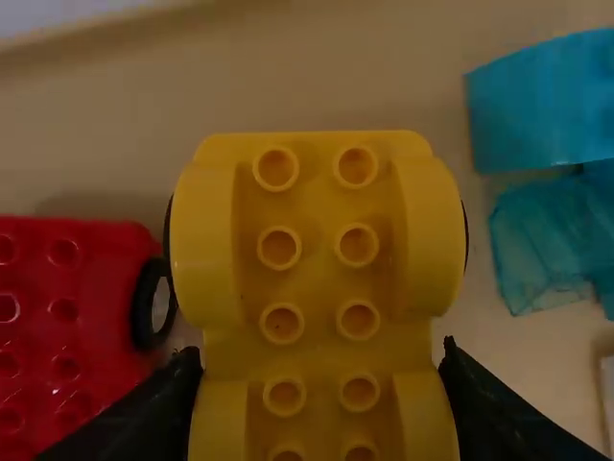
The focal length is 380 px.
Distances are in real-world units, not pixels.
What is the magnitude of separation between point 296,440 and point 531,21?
14.1 centimetres

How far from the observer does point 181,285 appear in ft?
0.228

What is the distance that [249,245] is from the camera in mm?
78

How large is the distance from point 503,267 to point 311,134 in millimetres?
86

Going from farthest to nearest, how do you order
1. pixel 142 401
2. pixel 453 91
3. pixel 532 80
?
pixel 453 91 > pixel 532 80 > pixel 142 401

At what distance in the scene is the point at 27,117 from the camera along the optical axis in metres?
0.118

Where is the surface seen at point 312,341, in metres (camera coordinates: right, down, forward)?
(-0.001, 0.023, 0.081)

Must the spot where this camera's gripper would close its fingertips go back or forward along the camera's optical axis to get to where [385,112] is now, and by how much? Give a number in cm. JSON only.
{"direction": "forward", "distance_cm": 2.7}

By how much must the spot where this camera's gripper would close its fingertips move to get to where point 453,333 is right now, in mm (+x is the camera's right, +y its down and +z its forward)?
(49, 1, 38)

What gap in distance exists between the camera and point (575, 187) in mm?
118

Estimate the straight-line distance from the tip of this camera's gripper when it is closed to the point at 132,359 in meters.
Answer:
0.054

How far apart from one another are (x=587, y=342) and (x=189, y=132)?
6.19 inches

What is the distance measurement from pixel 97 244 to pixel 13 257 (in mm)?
20

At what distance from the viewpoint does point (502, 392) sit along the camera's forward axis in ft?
0.227

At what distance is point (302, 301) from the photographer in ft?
0.261

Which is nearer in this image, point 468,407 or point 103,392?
point 468,407

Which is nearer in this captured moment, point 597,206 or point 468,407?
point 468,407

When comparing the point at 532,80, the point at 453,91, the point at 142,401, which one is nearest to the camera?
the point at 142,401

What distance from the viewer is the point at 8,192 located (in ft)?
0.396

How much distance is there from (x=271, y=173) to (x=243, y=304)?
0.028m

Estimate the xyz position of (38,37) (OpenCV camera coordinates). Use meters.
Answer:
(-0.086, -0.061, 0.115)

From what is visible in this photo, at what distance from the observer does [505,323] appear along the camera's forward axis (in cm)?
13.3

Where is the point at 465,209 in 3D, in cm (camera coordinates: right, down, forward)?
(5.1, -0.8, 12.7)

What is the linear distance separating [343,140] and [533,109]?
0.060 m

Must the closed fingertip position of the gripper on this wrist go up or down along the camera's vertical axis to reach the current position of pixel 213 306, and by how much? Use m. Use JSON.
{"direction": "up", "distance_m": 0.020}

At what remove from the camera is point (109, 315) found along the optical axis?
0.332ft
